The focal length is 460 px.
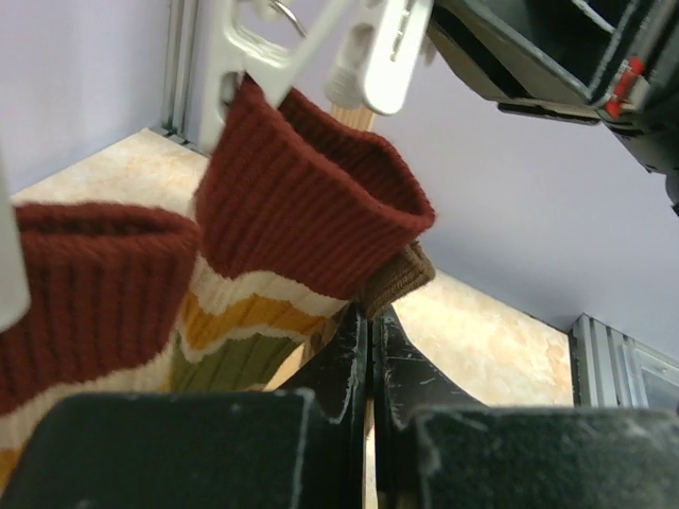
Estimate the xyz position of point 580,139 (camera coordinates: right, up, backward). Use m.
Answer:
(0.314, 0.150, -0.573)

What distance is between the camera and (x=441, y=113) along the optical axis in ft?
2.042

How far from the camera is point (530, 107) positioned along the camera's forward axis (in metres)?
0.171

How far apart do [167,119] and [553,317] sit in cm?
70.2

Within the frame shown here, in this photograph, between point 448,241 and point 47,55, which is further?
point 448,241

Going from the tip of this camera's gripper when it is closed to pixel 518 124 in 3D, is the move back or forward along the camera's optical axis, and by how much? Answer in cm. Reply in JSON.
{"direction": "forward", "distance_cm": 44.3}

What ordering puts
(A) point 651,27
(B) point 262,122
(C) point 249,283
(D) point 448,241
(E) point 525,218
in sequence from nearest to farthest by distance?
(B) point 262,122 < (C) point 249,283 < (A) point 651,27 < (E) point 525,218 < (D) point 448,241

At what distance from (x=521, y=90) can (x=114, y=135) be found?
2.094 feet

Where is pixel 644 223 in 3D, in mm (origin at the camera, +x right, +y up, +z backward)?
(419, 43, -598)

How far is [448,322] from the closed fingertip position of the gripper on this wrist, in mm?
473

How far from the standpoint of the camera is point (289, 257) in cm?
11.4

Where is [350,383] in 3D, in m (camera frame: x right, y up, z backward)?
(0.002, -0.024, -0.084)

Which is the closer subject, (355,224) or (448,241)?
(355,224)

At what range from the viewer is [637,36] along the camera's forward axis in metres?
0.142

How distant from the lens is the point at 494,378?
0.551 m

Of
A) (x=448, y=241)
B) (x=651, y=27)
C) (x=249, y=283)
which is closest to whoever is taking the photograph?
(x=249, y=283)

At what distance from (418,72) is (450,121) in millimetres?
78

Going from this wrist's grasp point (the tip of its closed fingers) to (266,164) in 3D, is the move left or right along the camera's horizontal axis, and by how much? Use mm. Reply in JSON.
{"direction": "left", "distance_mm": 26}

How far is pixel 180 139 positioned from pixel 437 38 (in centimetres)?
67.2

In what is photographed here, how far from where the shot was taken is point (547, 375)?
0.583m

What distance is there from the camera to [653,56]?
0.488 ft

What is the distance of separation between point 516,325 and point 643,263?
206 mm

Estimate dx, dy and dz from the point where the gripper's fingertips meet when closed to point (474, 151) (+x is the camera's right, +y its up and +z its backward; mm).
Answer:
(180, 165, -484)

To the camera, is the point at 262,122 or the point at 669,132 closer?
the point at 262,122

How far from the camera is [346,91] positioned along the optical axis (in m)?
0.131

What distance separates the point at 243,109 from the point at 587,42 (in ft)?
0.397

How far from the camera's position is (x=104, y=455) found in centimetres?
3.2
